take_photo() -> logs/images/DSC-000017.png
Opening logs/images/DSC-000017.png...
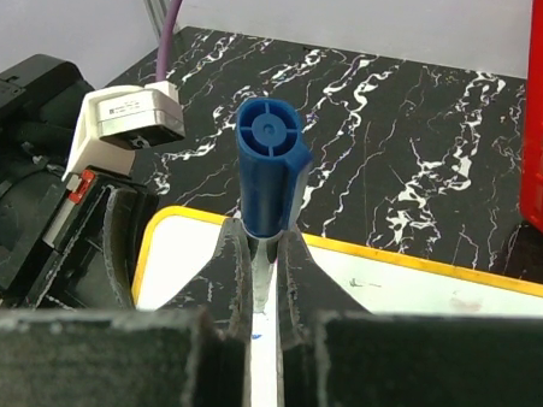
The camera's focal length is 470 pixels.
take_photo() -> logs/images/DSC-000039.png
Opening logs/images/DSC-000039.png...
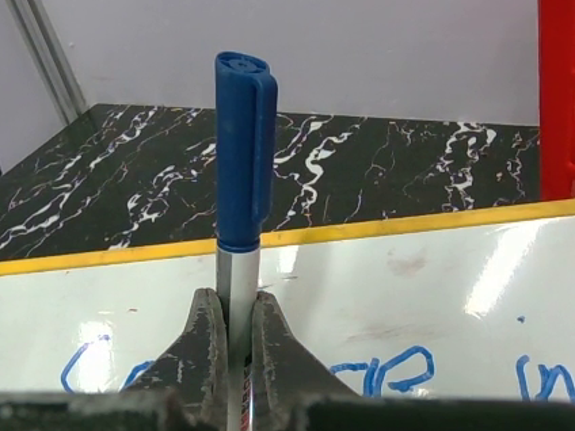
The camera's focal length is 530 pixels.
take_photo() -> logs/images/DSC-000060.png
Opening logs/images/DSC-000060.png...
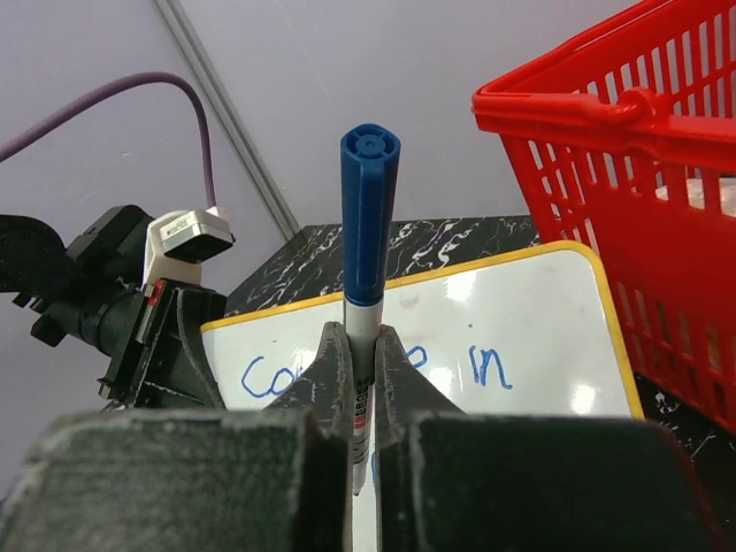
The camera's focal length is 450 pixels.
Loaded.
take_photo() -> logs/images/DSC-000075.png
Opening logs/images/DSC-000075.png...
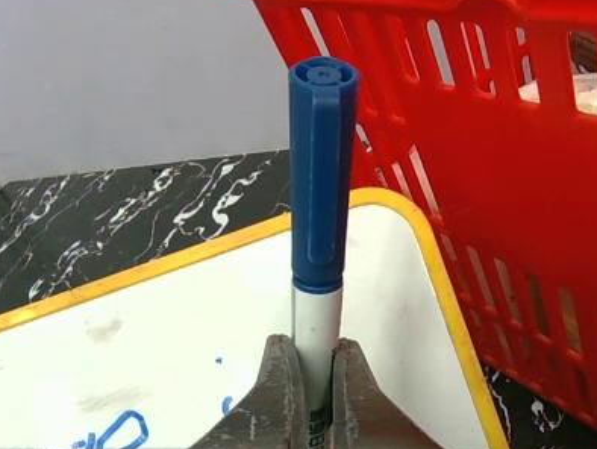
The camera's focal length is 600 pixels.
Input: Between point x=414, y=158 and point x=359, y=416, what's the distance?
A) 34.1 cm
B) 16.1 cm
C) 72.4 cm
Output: B
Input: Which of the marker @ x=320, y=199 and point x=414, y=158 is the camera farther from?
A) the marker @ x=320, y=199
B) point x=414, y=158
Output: B
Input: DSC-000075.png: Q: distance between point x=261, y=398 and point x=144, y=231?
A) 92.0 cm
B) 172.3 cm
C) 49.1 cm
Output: C
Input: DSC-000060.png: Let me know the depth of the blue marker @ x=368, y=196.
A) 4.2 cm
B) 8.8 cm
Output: B
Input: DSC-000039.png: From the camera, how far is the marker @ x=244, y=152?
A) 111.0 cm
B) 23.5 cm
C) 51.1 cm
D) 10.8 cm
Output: D
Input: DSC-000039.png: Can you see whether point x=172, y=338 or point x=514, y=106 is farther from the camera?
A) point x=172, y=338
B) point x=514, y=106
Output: B
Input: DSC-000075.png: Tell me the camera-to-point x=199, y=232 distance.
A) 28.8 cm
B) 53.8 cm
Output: B
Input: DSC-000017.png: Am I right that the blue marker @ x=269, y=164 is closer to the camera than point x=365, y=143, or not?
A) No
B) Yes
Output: B
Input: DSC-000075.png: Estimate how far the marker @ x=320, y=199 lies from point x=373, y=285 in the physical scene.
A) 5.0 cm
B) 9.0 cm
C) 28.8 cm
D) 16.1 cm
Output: B
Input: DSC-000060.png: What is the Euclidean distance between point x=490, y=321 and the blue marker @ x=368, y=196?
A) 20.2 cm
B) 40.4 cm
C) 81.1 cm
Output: A
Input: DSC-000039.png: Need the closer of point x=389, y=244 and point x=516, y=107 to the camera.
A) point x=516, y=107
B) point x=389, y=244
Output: B
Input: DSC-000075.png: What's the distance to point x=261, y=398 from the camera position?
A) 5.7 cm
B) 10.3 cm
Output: B
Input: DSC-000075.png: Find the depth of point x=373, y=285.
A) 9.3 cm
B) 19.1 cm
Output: B
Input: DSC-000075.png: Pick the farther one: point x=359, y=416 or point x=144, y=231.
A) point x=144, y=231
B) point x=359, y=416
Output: A
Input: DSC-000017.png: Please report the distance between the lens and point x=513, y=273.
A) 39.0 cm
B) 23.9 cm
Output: A
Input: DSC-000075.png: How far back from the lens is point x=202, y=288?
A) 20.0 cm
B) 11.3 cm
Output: A
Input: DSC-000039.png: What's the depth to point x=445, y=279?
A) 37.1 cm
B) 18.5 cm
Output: B
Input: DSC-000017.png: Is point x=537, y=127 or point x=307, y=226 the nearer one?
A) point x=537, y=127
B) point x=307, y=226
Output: A
